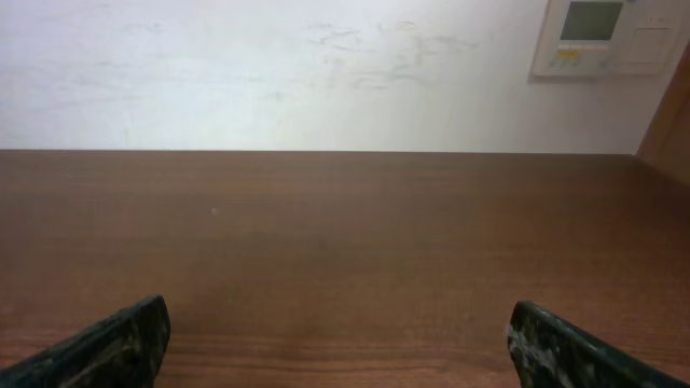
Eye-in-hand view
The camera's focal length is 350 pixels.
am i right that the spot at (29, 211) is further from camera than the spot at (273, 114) No
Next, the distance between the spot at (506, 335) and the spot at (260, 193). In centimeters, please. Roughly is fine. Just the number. 35
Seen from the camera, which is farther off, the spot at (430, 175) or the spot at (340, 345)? spot at (430, 175)
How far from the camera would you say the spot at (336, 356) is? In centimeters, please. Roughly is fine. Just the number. 27
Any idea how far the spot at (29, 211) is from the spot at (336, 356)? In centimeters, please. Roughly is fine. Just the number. 44
